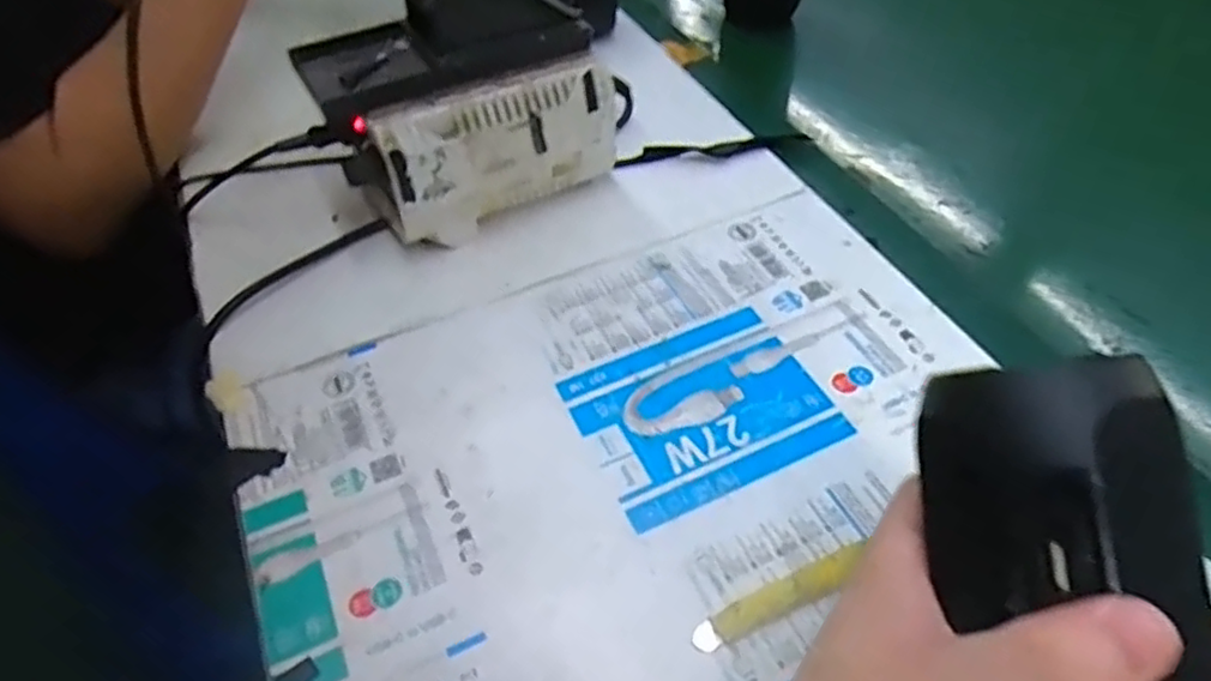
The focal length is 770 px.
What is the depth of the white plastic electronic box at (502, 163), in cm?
46.1
